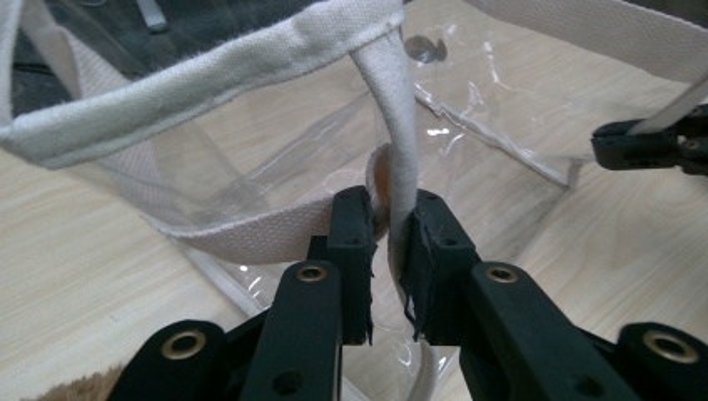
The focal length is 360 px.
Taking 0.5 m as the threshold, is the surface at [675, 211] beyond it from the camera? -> no
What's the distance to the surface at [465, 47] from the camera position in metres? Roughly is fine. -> 0.41
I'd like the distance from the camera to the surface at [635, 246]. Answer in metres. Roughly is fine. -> 0.28
